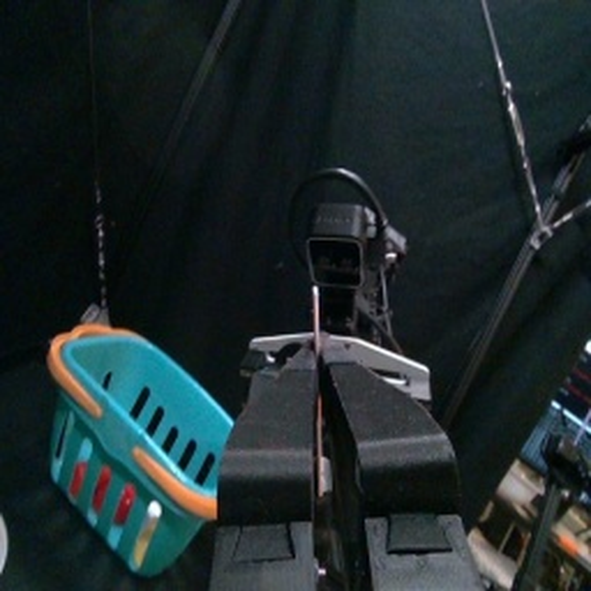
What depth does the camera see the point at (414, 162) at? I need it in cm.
65.5 cm

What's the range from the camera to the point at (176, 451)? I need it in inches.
20.6 in

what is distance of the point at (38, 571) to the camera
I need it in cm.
34.1 cm

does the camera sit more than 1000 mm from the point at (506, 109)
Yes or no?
No

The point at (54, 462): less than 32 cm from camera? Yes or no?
No

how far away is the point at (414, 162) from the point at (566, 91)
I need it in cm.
28.1 cm

